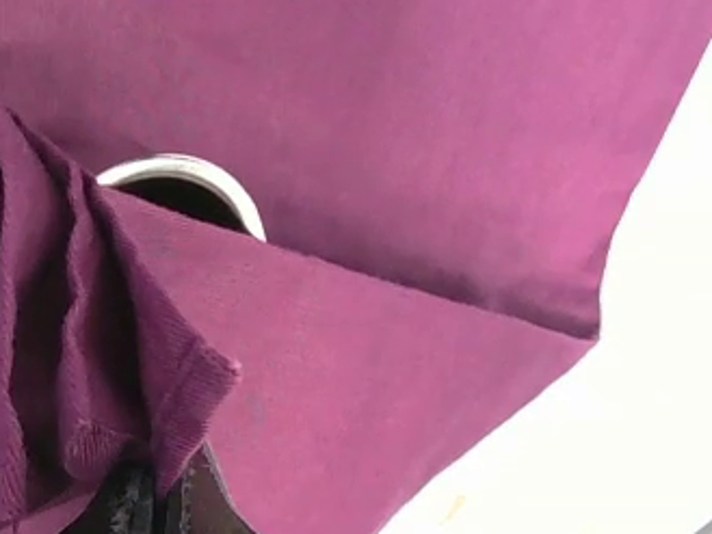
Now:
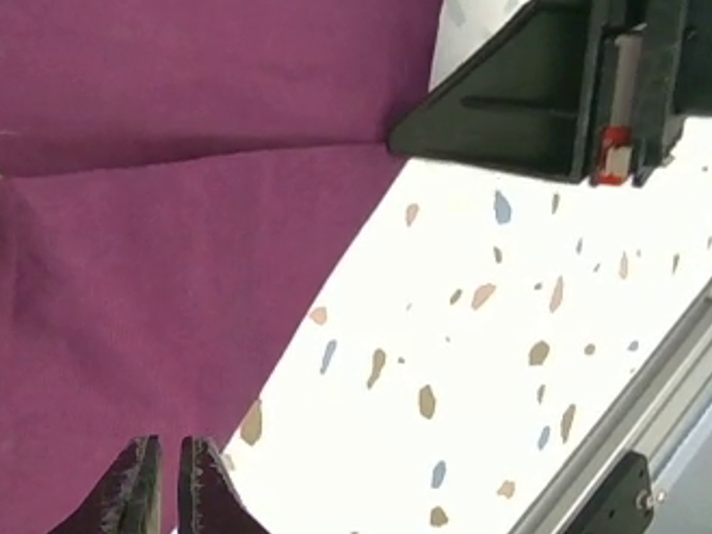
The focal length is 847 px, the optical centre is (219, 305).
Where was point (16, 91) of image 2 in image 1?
[273, 173]
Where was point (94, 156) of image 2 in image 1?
[312, 252]
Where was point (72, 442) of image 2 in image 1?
out of view
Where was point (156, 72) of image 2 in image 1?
[391, 187]
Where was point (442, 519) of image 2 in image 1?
out of view
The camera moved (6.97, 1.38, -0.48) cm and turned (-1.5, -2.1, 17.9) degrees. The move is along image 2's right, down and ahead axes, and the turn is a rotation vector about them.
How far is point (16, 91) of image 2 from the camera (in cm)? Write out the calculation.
Match in image 1: (273, 173)
Lens distortion: small
Without the rotation = (273, 173) rotated by (1.5, 2.1, -17.9) degrees = (257, 135)
Parallax in x = 257 - 16 = 241 px
Pixels from centre = 257 - 219 = 38 px
Depth = (focal length × move right - pixels from centre × move ahead) / parallax = (847 × 6.97 - 38 × (-0.48)) / 241 = (5903.59 - (-18.24)) / 241 = 5921.83 / 241 = 24.6 cm
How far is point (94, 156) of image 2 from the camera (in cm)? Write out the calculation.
Match in image 1: (312, 252)
Lens distortion: small
Without the rotation = (312, 252) rotated by (1.5, 2.1, -17.9) degrees = (319, 199)
Parallax in x = 319 - 94 = 225 px
Pixels from centre = 319 - 219 = 100 px
Depth = (focal length × move right - pixels from centre × move ahead) / parallax = (847 × 6.97 - 100 × (-0.48)) / 225 = (5903.59 - (-48)) / 225 = 5951.59 / 225 = 26.5 cm
